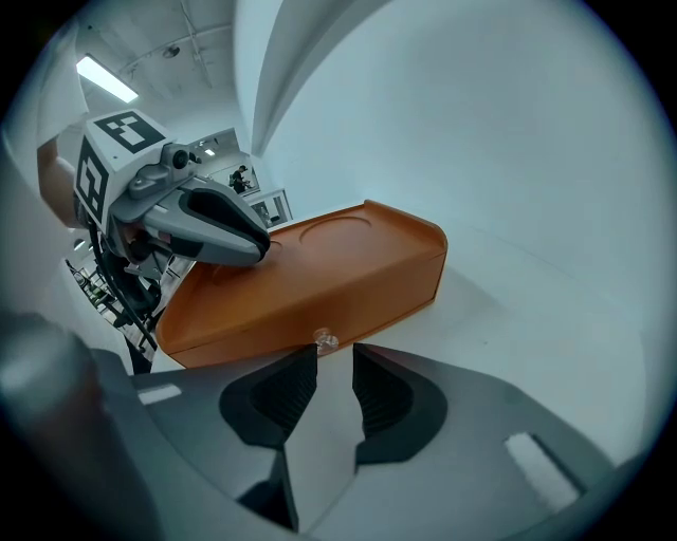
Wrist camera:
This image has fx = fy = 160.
The drawer located at (349, 291) has a depth from the camera of eleven centimetres.
Point (323, 145) sits sixty-nine centimetres from the camera.
The estimated depth of point (468, 175) from the camera is twenty-six centimetres.
Depth-wise, point (288, 141) exceeds point (201, 187) by ninety-six centimetres.
